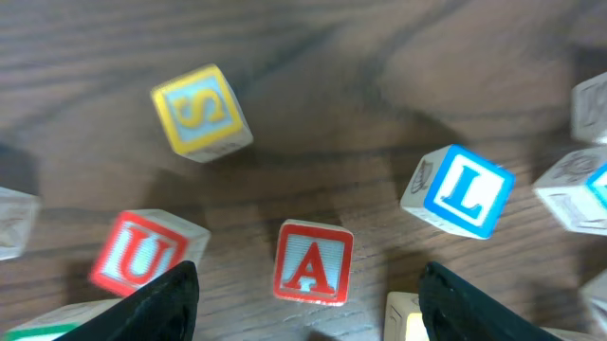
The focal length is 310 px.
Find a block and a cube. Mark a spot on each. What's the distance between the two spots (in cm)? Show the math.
Block: pixel (460, 186), depth ≈ 12.5 cm
Cube: pixel (315, 244), depth ≈ 12.1 cm
Offset in the image plane ≈ 6.4 cm
Depth offset = 12.5 - 12.1 = 0.4 cm
Total distance = √(offset in the image plane² + depth offset²) = √(6.4² + 0.4²) = 6.4 cm
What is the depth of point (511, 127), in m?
0.16
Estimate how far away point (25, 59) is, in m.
0.16
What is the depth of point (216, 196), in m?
0.15
